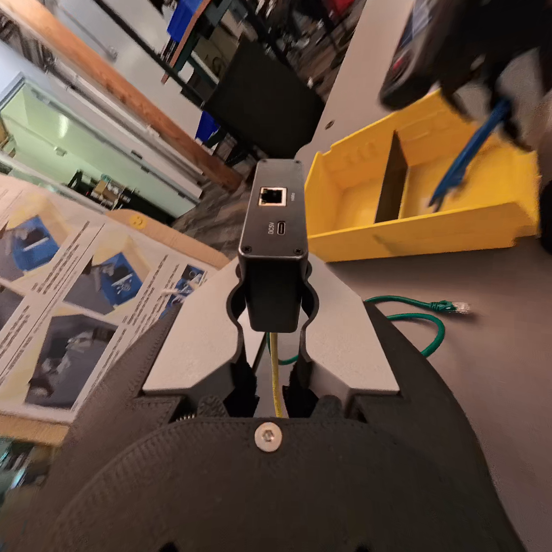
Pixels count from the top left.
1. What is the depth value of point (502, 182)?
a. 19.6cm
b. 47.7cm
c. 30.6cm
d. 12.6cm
c
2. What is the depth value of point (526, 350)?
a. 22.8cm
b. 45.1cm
a
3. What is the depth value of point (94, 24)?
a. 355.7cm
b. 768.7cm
a
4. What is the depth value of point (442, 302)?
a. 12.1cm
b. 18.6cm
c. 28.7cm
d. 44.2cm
c
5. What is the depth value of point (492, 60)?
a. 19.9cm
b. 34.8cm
a
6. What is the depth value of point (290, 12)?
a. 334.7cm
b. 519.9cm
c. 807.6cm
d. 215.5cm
a
